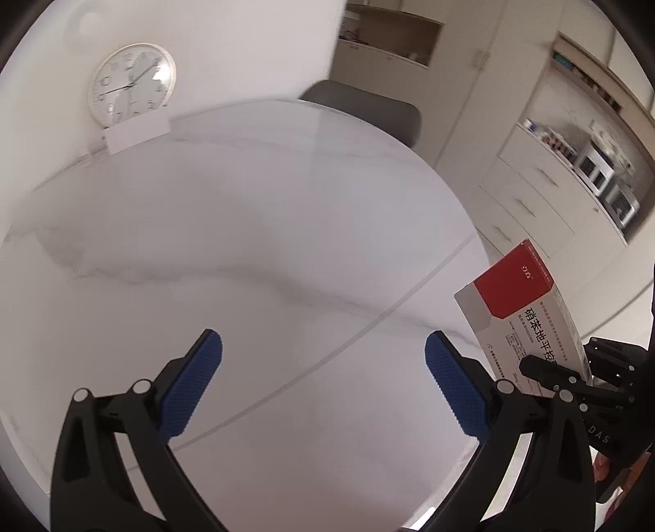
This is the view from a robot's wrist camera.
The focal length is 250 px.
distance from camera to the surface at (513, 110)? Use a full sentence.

The camera is separated from the surface at (513, 110) by 1074 mm.

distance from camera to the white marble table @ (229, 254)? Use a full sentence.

The camera is separated from the white marble table @ (229, 254) by 346 mm.

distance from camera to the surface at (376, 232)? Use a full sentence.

The camera is separated from the surface at (376, 232) by 429 mm.

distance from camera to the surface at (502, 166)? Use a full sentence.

The camera is separated from the surface at (502, 166) by 1359 mm.

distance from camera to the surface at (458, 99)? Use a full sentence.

The camera is separated from the surface at (458, 99) by 1358 mm.

